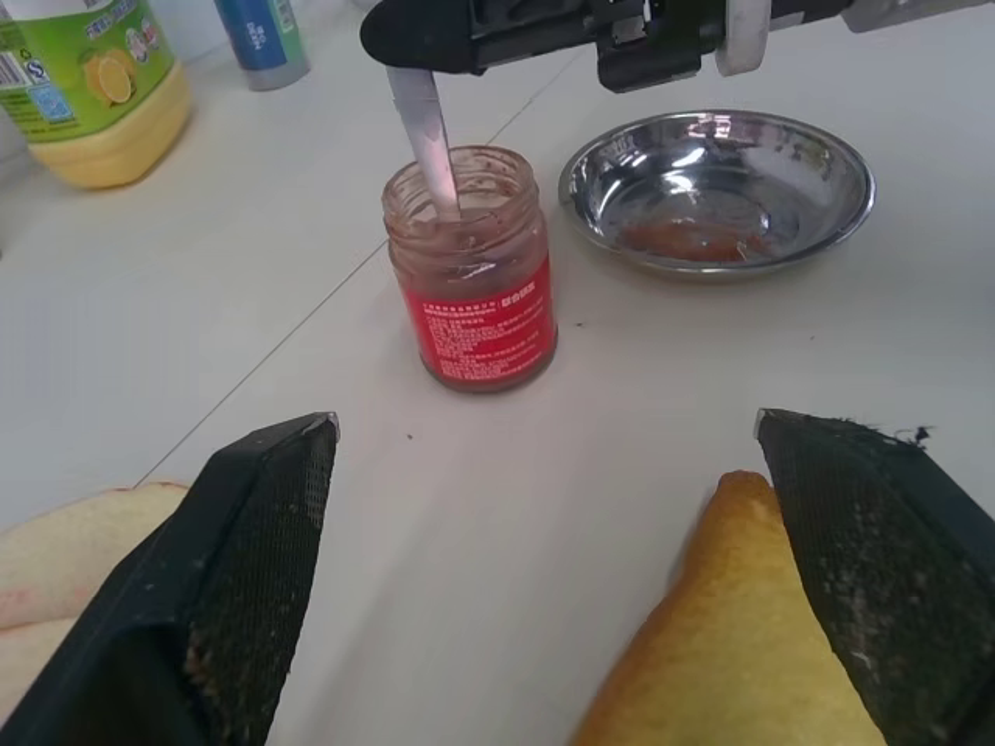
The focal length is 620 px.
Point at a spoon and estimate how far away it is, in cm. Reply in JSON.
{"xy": [423, 126], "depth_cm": 18.3}
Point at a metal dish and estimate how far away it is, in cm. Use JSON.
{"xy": [848, 162], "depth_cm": 28.5}
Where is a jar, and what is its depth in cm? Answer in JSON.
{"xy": [471, 264], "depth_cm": 20.3}
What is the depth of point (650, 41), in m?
0.156
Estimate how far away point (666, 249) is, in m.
0.294
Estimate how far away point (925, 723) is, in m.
0.064
